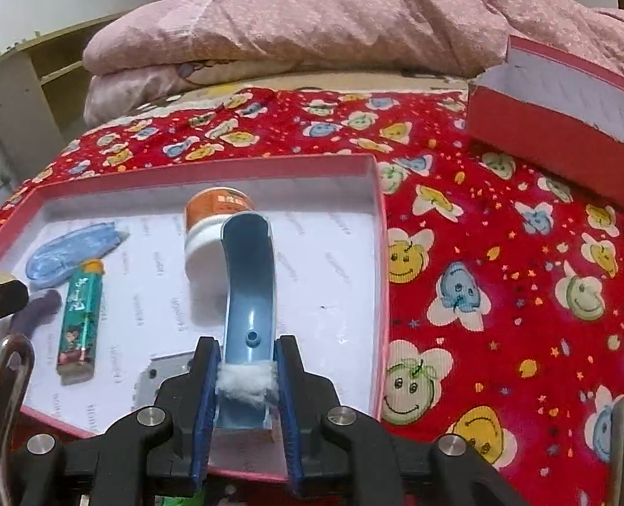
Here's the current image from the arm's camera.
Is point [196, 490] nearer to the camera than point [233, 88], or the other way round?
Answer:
point [196, 490]
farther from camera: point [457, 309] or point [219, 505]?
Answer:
point [457, 309]
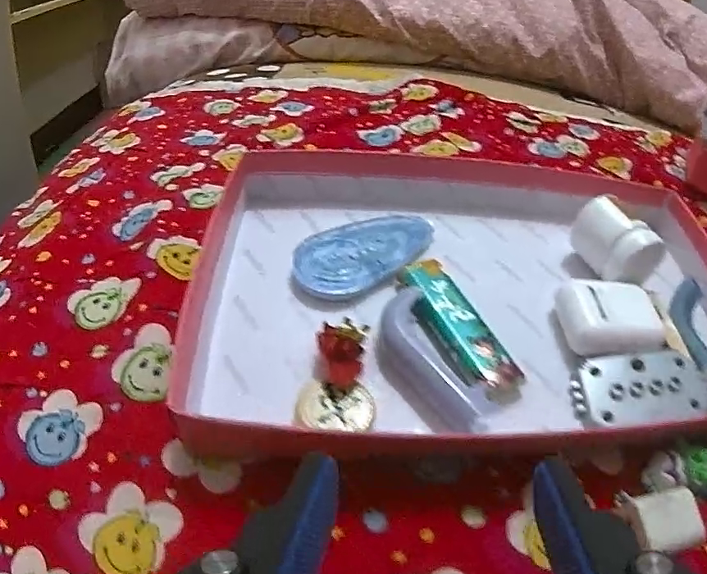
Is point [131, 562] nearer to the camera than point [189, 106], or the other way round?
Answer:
point [131, 562]
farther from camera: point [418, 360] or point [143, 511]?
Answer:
point [418, 360]
